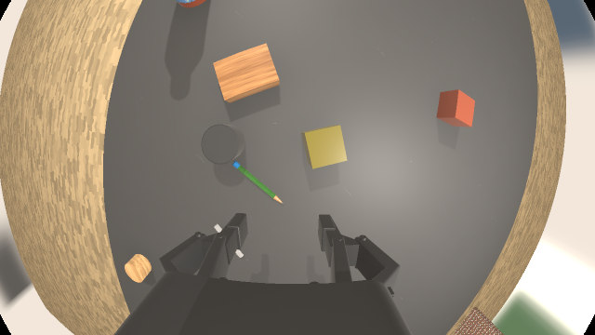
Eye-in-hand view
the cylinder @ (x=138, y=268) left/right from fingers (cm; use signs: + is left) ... 26
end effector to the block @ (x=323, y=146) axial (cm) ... 8
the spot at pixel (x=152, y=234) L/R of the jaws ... left
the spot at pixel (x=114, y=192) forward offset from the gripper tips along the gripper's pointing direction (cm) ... 10
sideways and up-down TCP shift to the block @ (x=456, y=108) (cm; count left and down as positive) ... -24, -12
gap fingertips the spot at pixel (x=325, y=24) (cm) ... 26
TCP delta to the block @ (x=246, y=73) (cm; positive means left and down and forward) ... 5, -14, 9
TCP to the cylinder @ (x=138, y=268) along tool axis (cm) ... 7
